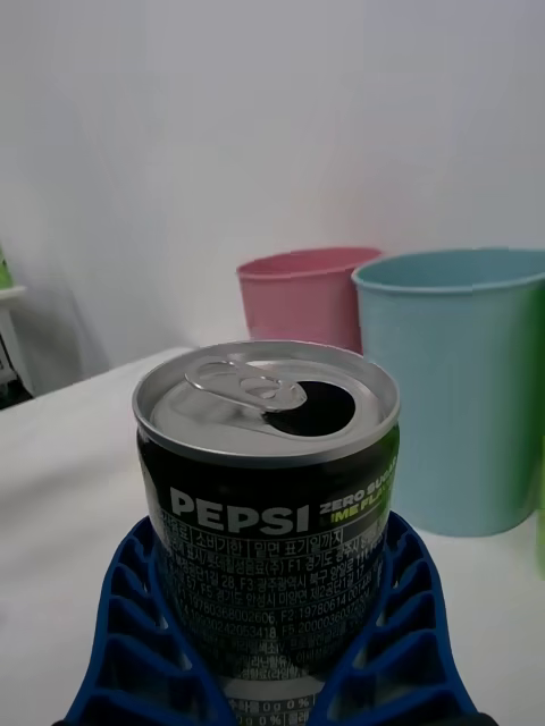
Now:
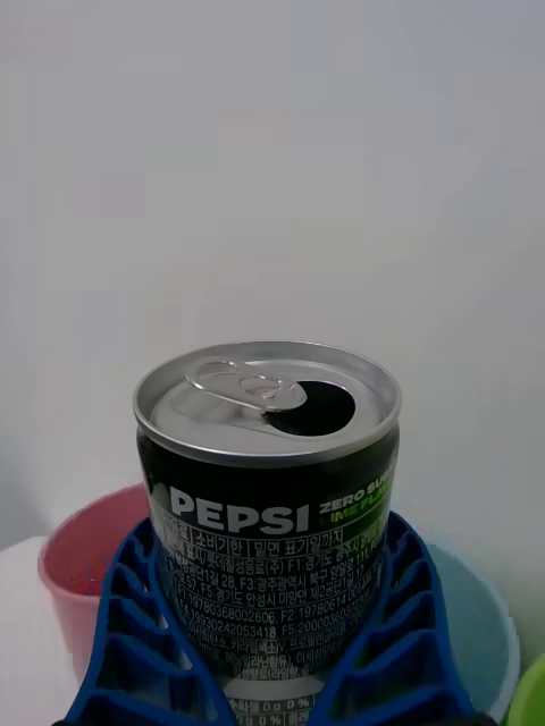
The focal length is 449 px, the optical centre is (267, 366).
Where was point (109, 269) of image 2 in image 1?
[265, 91]
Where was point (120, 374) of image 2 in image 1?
[268, 185]
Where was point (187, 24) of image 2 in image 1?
out of view
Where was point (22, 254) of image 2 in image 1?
[183, 95]
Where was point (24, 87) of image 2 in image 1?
out of view
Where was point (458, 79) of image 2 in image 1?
out of view
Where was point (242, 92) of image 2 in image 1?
out of view
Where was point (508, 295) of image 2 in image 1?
out of view
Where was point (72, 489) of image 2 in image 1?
[212, 302]
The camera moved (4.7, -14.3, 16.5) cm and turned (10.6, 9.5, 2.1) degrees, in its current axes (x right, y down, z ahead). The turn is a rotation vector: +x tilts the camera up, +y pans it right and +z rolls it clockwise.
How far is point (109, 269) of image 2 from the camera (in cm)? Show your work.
Match in image 1: (265, 91)
Lens distortion: small
Without the rotation = (265, 91) rotated by (-10.6, -9.5, -2.1) degrees = (185, 193)
Disparity in x = 185 - 109 = 76 px
Pixels from centre = 185 - 267 = -82 px
Depth = (focal length × move right - pixels from centre × move ahead) / disparity = (449 × 4.7 - (-82) × 16.5) / 76 = (2110.3 - (-1353)) / 76 = 3463.3 / 76 = 45.6 cm
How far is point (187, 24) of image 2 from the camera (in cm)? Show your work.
Match in image 1: out of view, so can't triangulate
Estimated depth ≈ 31.8 cm
